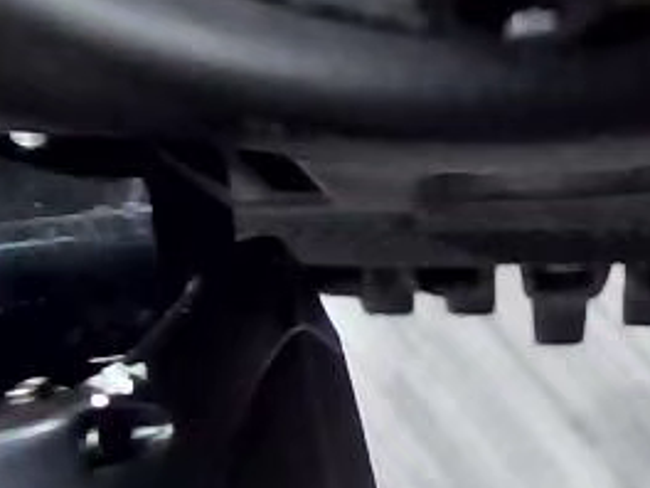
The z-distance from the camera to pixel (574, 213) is seven centimetres.
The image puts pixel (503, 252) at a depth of seven centimetres.
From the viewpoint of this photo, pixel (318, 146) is six centimetres away.
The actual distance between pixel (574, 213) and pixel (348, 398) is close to three centimetres.
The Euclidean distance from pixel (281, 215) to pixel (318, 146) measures one centimetre.
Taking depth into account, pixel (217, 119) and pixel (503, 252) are three centimetres apart.
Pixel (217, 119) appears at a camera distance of six centimetres.
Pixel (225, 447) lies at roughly six centimetres from the camera.
